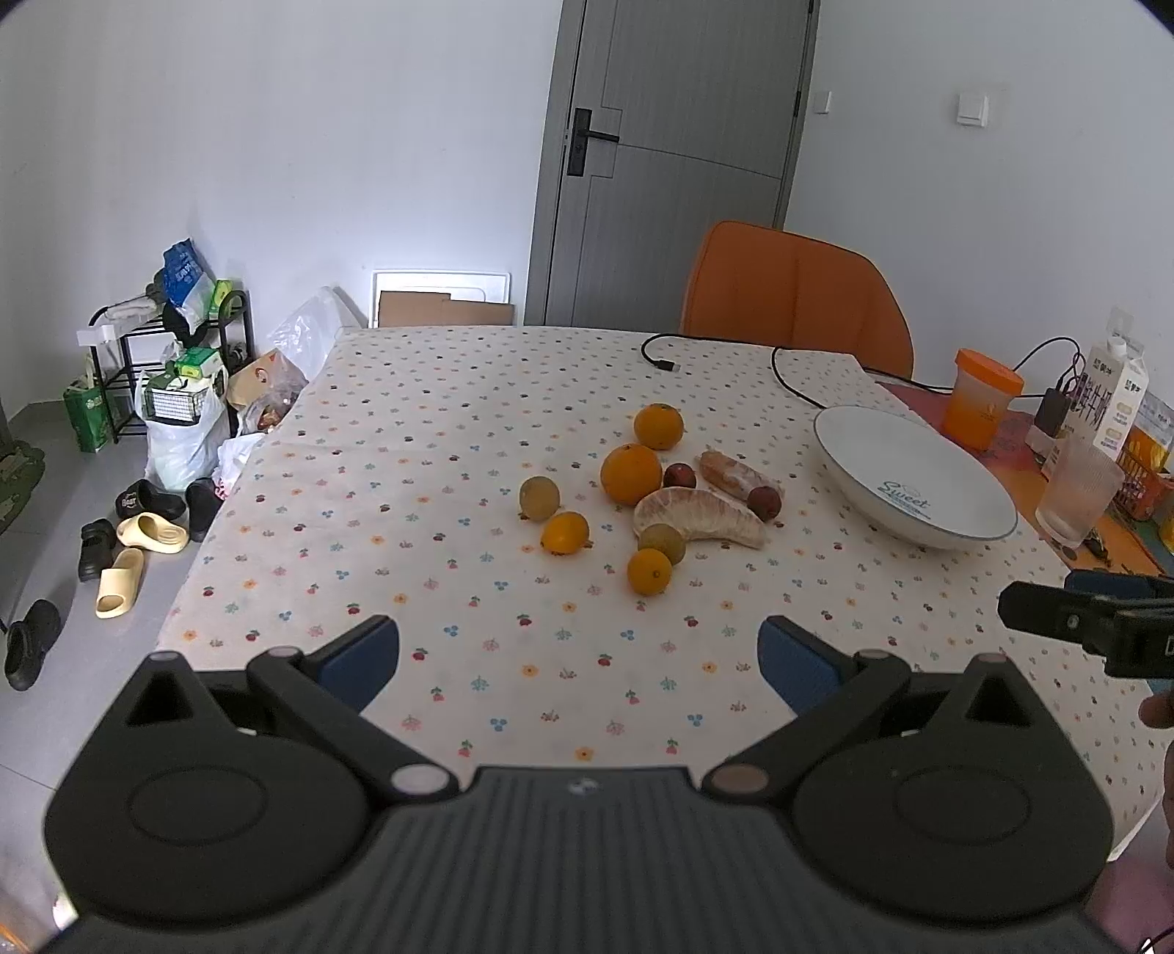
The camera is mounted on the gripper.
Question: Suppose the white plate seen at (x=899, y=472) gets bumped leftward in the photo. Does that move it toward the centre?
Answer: yes

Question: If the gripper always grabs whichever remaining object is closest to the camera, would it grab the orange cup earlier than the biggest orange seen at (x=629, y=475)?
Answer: no

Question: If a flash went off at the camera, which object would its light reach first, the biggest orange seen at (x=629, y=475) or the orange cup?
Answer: the biggest orange

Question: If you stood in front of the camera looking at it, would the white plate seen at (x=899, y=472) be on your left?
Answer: yes

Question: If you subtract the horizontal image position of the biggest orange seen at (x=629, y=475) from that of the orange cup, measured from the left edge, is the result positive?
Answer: yes

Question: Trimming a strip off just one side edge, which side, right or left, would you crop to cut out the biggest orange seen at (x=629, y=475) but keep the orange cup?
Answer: left

